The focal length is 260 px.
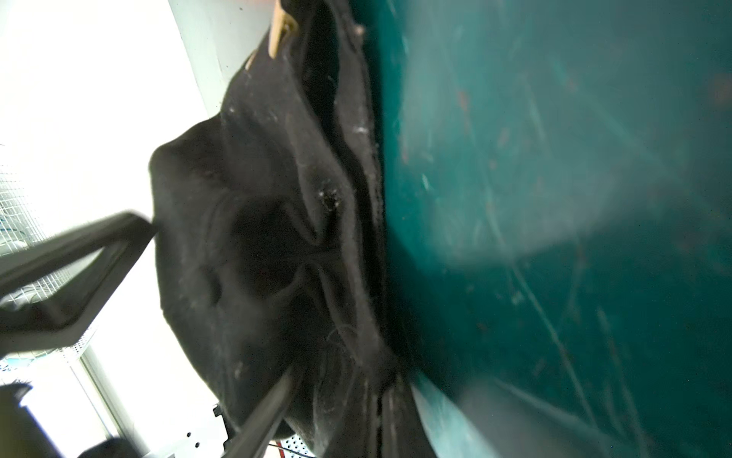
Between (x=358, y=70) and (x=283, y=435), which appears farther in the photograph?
(x=283, y=435)

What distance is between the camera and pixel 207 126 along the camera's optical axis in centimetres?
12.4

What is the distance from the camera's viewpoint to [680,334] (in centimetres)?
3.3

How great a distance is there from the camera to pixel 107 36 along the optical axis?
51.0cm

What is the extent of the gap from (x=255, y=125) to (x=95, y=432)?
35.36 inches

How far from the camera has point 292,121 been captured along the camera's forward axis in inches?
2.82

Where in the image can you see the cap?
(257,237)

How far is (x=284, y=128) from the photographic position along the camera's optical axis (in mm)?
81

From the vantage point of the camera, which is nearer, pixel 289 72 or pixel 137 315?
pixel 289 72

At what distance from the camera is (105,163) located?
53.6 centimetres

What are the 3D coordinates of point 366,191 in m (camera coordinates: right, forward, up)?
(-0.002, 0.076, 0.008)

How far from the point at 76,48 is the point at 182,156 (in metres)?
0.673

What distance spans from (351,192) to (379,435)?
0.059 m

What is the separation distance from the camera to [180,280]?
11.4cm

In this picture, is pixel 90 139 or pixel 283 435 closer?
pixel 283 435

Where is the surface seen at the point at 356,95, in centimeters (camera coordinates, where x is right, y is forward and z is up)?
(-0.5, 6.2, 2.9)

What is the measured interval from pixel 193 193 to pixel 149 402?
2.700ft

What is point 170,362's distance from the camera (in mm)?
636
